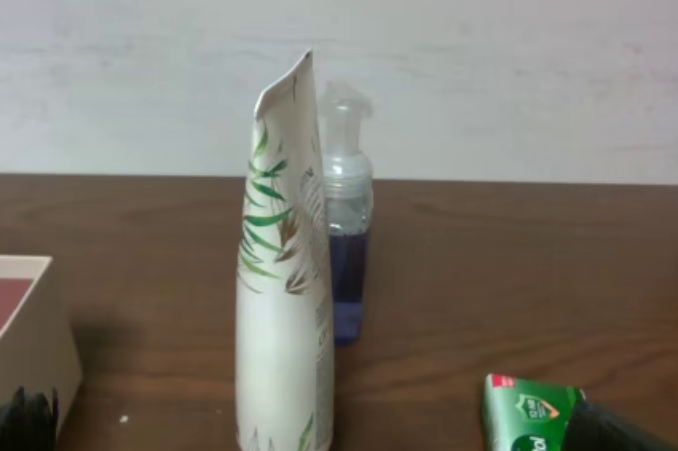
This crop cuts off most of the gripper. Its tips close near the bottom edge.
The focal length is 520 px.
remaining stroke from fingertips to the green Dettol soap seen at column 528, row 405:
157 mm
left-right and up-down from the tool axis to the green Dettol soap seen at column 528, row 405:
124 mm right and 129 mm down
